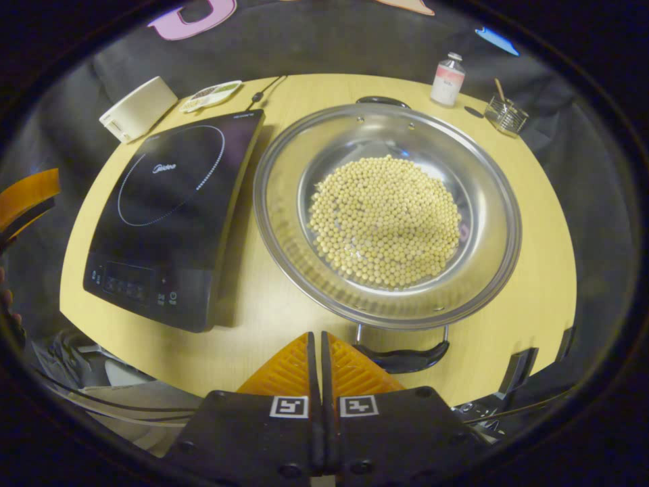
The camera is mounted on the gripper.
Tell me if the point at (433, 217) is nearer to the camera than 0.1 metres.
No

camera to the point at (433, 261) distance pls
Answer in m. Tell me briefly.
Estimated at 0.222 metres.

Looking from the camera, how much further away is the point at (334, 100) than the point at (282, 210), in m? Tell me briefly.
0.156 metres, approximately.

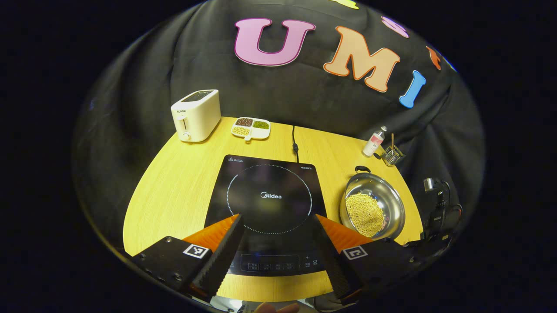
Tell me if the point at (199, 75) is nearer to the camera than 0.2 metres.
No

camera to the point at (321, 100) distance pls
Answer in m. Tell me briefly.
Estimated at 0.548 metres.

Looking from the camera, how much further away is the point at (222, 62) than the point at (218, 235), in m? Tell me briefly.
0.296 metres, approximately.

